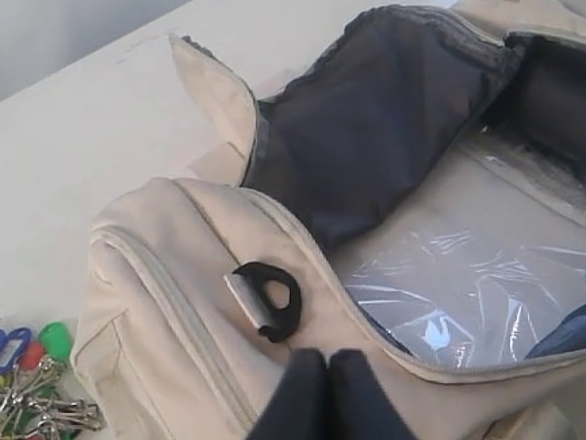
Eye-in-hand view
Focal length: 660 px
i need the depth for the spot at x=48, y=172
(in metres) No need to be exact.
0.68 metres
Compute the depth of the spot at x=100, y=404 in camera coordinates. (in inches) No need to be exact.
18 inches
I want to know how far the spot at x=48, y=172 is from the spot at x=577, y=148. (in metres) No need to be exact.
0.50 metres
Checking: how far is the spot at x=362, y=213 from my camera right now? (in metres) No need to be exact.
0.52 metres
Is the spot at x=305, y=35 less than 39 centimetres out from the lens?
nope
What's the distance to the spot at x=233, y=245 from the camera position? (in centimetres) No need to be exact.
38 centimetres
